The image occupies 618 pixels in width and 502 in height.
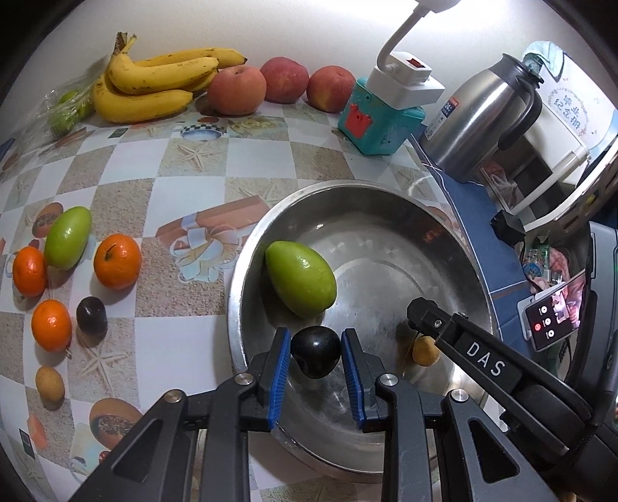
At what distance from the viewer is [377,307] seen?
0.187m

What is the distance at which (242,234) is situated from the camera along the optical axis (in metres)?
0.175

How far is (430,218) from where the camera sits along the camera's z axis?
211 mm

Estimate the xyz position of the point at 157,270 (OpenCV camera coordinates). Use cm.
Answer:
(-11.1, -0.1, 14.3)

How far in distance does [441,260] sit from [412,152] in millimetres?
218

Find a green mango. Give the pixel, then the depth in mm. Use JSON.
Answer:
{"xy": [300, 279], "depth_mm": 138}

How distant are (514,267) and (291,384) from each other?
0.419m

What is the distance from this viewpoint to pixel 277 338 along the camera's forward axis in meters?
0.107

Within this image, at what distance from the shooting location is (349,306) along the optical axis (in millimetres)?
179

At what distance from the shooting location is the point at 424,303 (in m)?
0.158

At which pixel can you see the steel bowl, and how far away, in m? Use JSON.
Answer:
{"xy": [247, 278], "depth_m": 0.131}

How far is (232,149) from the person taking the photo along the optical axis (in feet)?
0.679

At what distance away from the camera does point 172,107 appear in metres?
0.193

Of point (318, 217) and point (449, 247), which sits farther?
point (449, 247)

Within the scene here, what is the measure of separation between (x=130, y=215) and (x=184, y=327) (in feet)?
0.350

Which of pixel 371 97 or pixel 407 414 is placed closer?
pixel 407 414

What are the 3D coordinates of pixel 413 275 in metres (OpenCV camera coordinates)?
(0.095, 0.004, 0.212)

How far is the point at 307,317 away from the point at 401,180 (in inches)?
8.93

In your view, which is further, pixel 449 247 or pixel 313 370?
pixel 449 247
